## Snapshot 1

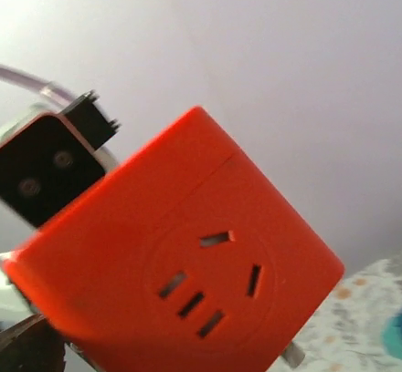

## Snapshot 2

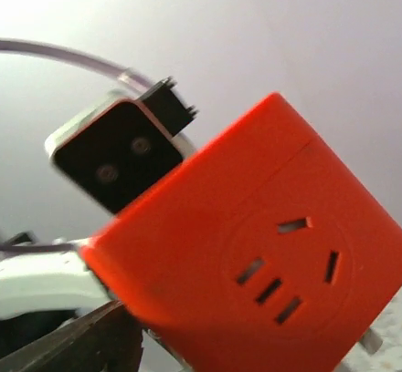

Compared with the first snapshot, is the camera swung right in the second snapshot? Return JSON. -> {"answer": "no"}
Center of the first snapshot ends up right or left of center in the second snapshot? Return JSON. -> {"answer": "right"}
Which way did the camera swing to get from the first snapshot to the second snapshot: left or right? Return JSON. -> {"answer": "left"}
